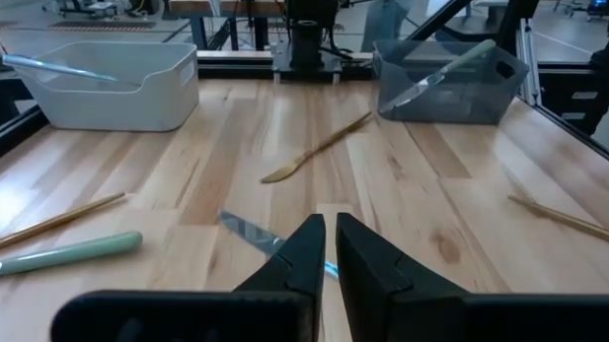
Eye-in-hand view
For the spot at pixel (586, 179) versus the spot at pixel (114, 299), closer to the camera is the spot at pixel (114, 299).
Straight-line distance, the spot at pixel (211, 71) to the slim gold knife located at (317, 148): 31.6 cm.
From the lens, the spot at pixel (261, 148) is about 39.7 cm away.
